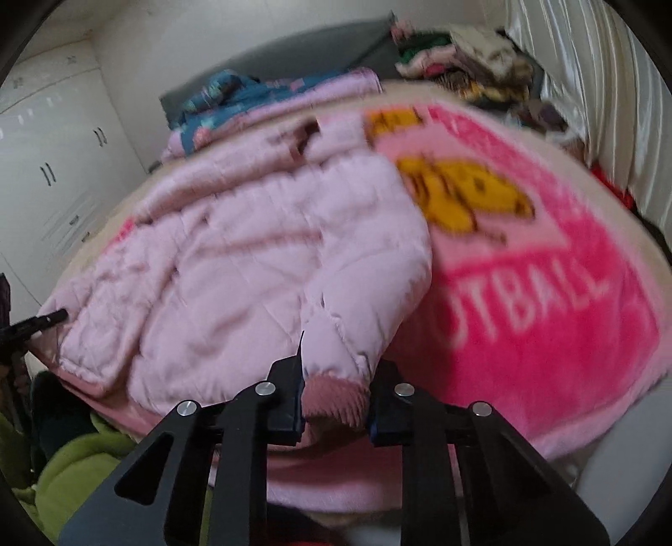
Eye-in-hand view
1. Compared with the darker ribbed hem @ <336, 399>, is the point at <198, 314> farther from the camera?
Yep.
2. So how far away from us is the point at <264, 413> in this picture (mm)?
68mm.
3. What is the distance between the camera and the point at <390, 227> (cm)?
19.8cm.
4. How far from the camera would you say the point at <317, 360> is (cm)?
8.7cm.
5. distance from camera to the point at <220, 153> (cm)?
42.7cm.
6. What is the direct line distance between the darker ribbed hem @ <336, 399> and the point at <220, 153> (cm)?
50.0cm.
